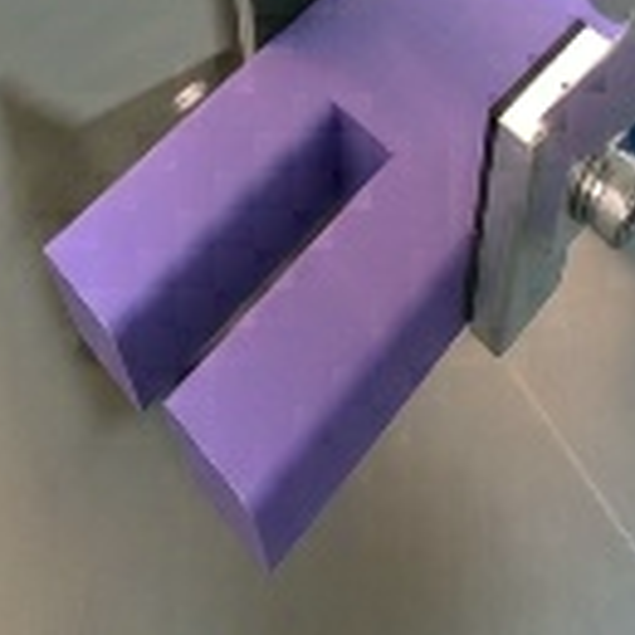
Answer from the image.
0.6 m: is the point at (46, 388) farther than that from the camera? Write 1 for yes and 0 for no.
0
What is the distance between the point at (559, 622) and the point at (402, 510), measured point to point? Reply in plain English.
It comes to 0.054 m.
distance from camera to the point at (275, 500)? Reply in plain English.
Its depth is about 0.116 m.
